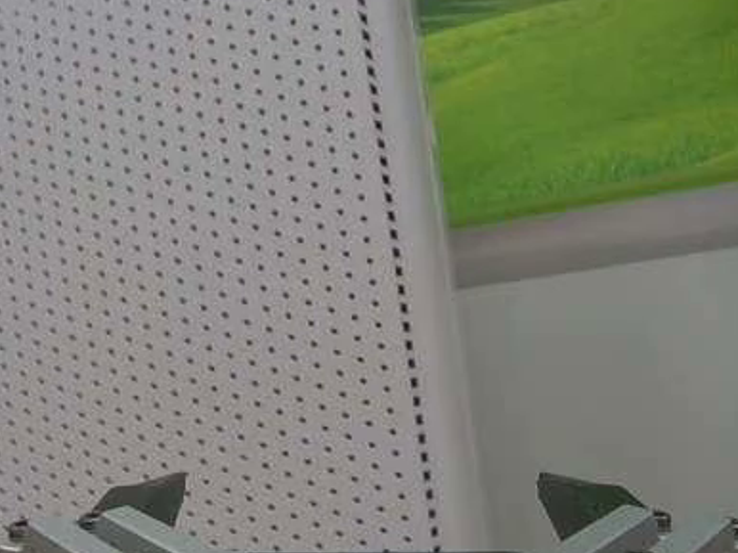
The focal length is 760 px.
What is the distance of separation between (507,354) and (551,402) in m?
0.087

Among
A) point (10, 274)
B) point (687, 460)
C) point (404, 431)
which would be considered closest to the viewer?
point (404, 431)

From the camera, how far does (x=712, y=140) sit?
1022 millimetres

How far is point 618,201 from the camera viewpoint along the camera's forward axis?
103.8 centimetres

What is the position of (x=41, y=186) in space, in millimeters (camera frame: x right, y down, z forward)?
(-272, -74, 613)

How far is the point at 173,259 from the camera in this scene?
1.928 feet

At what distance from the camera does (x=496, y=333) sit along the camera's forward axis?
1.055 meters

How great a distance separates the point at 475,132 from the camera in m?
1.079

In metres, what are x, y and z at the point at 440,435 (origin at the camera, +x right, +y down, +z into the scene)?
(0.052, 0.118, 0.556)

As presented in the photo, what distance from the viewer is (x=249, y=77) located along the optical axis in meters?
0.587

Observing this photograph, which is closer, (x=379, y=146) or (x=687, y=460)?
(x=379, y=146)

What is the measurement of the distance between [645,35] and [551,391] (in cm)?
49.3

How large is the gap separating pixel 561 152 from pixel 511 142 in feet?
0.223

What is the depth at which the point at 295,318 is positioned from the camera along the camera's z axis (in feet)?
1.860

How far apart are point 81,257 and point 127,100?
5.19 inches

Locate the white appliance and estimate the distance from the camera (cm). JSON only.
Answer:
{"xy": [130, 228], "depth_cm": 59.6}

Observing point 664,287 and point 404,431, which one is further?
point 664,287

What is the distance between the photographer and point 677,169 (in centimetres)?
102.7
